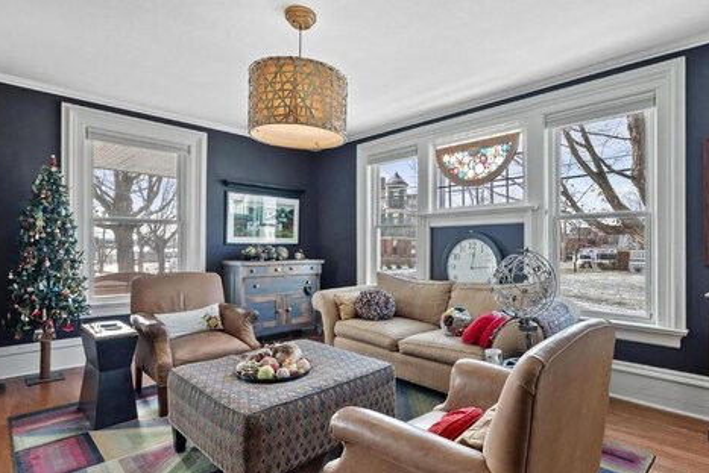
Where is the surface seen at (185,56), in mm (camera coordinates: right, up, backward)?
(-1222, 1324, -3253)

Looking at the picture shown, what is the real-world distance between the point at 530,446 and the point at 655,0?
2.60 meters

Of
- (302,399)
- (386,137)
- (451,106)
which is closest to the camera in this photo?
(302,399)

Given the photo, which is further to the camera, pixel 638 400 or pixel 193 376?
pixel 638 400

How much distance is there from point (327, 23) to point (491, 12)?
1001 millimetres

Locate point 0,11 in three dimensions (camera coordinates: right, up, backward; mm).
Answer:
(-2092, 1342, -2755)

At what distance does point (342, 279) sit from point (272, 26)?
130 inches

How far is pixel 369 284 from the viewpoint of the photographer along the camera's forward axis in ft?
16.6

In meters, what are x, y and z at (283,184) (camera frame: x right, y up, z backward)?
(-0.90, 0.68, -5.57)

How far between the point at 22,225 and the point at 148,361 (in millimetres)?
1714

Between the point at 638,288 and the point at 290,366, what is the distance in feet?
8.54

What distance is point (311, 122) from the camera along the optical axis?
2.25 m

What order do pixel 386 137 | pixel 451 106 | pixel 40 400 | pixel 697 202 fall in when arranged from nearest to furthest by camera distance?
pixel 697 202
pixel 40 400
pixel 451 106
pixel 386 137

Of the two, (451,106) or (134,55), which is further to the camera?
(451,106)

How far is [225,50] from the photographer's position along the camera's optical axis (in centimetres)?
311

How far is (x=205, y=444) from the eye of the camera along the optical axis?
78.4 inches

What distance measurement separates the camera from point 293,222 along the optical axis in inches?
223

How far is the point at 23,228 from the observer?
368 cm

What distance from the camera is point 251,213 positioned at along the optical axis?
17.3ft

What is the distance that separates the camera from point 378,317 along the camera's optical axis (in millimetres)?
3760

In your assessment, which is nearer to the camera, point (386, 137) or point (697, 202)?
point (697, 202)

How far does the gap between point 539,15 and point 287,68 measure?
5.09 ft

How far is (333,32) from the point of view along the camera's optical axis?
276 cm
